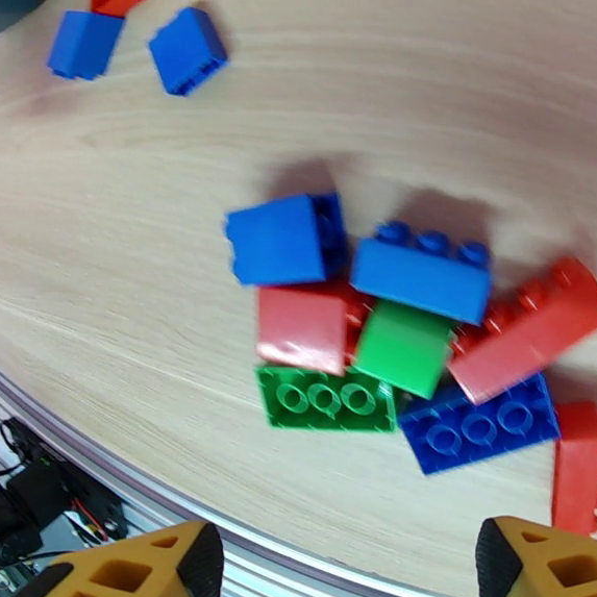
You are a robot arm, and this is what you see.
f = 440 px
I need the approach-axis distance from the fingertips to the green brick seen at 402,345. [inches] No need to be exact. Return JSON.
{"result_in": 3}
I need the approach-axis distance from the fingertips to the red lego seen at 556,309. [inches] No need to be exact. Return JSON.
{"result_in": 3}
Lining up with the red lego seen at 556,309 — what's the left/right and up/down move for the gripper (inches)? No need to be exact. Return JSON. Use signs: + is left and down.
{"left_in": -3, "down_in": -1}
